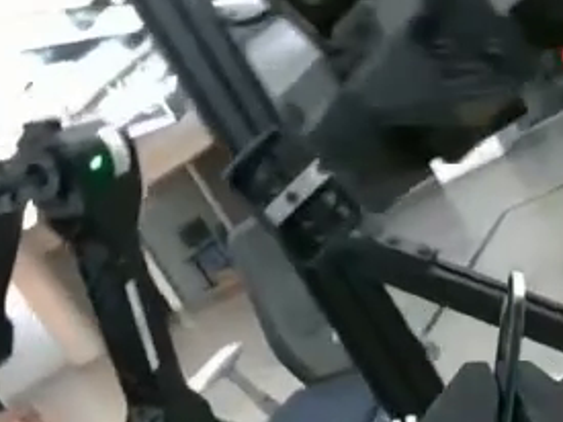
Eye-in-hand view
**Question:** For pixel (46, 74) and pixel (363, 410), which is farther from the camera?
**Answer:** Out of pixel (46, 74) and pixel (363, 410), the one further from the camera is pixel (46, 74).

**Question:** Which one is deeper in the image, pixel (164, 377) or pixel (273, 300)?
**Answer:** From the camera's viewpoint, the farther of pixel (273, 300) and pixel (164, 377) is pixel (273, 300).

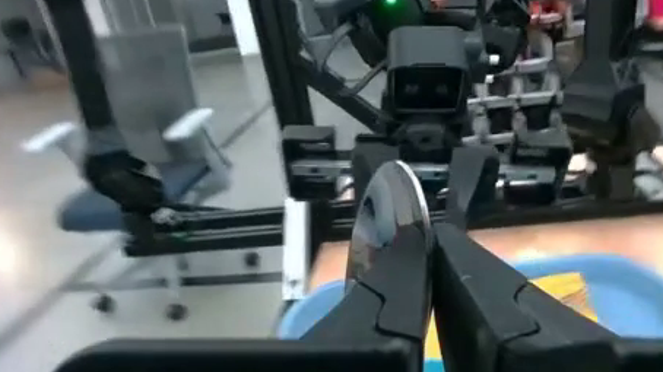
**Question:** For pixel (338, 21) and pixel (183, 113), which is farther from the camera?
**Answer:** Out of pixel (338, 21) and pixel (183, 113), the one further from the camera is pixel (183, 113).

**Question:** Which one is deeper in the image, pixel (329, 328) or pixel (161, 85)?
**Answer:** From the camera's viewpoint, the farther of pixel (161, 85) and pixel (329, 328) is pixel (161, 85).

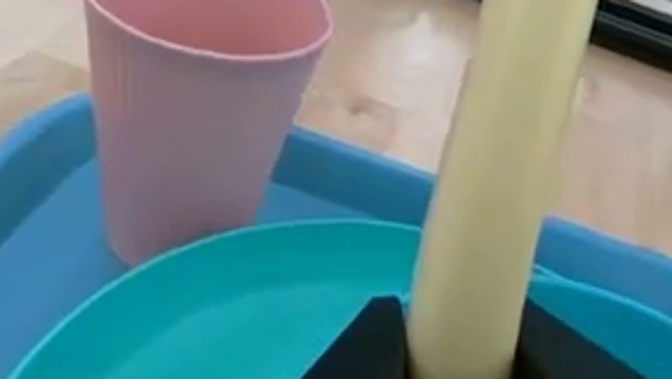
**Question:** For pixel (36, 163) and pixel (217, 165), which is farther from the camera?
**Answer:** Out of pixel (36, 163) and pixel (217, 165), the one further from the camera is pixel (36, 163).

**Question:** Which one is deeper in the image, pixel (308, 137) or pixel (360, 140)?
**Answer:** From the camera's viewpoint, the farther of pixel (360, 140) and pixel (308, 137) is pixel (360, 140).

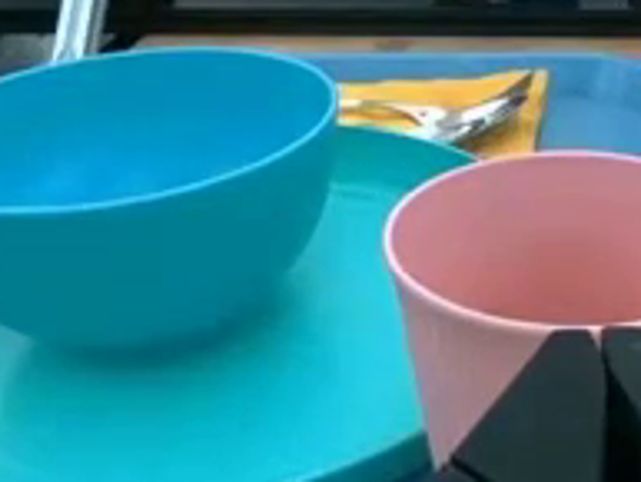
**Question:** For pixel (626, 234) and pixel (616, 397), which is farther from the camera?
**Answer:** Out of pixel (626, 234) and pixel (616, 397), the one further from the camera is pixel (626, 234).

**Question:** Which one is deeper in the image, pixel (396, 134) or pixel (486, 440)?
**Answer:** From the camera's viewpoint, the farther of pixel (486, 440) and pixel (396, 134) is pixel (396, 134).

